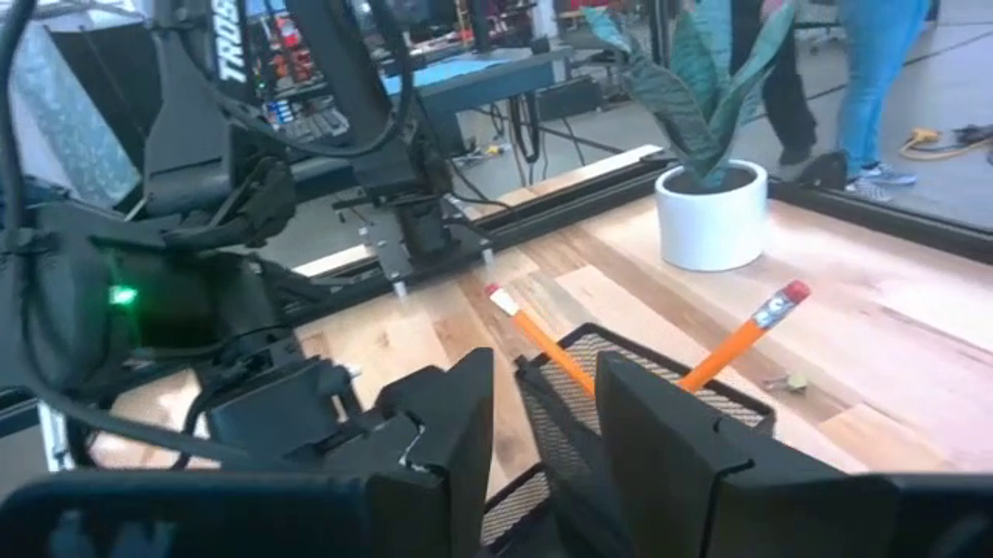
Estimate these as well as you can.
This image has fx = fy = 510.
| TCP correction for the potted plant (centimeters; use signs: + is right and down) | 15, -5 |
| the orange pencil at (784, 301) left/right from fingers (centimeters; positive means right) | 9 |
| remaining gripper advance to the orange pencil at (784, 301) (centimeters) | 6 |
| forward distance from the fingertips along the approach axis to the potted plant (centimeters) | 34 |
